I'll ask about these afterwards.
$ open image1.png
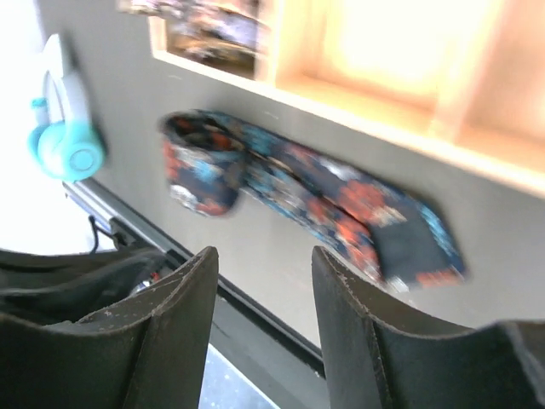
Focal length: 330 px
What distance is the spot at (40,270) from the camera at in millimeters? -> 217mm
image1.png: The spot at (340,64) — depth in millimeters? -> 220mm
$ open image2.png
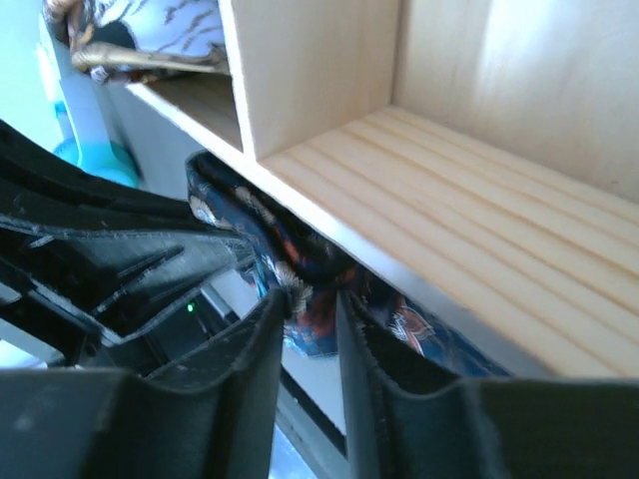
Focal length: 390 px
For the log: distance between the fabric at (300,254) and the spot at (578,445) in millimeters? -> 114mm
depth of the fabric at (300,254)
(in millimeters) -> 140mm
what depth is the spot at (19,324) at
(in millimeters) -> 157mm
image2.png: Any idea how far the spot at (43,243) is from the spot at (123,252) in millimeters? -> 30mm
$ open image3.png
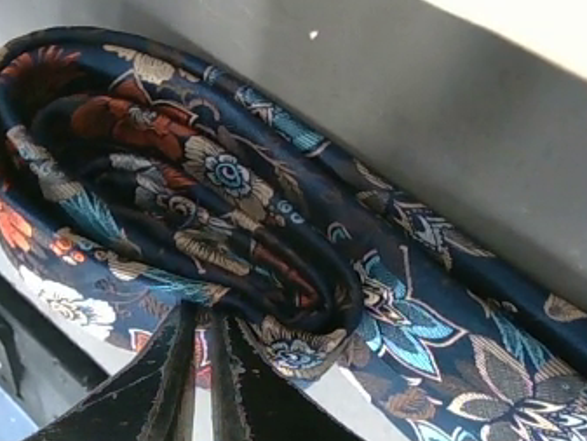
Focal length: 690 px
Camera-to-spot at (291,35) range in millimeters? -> 127mm
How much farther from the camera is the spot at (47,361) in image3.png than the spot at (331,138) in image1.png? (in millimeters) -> 101mm
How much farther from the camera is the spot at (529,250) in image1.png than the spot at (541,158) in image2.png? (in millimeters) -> 110mm
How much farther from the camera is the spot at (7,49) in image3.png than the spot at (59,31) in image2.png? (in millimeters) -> 41mm
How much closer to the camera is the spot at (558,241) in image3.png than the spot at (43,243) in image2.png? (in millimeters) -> 43mm
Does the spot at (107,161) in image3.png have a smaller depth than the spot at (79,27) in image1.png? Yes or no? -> yes
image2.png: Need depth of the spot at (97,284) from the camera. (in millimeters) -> 176mm
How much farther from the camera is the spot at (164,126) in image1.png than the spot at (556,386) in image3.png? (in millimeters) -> 168mm
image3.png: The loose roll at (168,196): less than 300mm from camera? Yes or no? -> yes
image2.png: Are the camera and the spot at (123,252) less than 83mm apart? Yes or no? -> no
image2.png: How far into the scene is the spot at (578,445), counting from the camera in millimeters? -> 30mm
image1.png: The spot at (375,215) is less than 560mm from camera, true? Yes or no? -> yes
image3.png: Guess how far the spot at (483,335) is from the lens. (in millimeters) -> 123mm
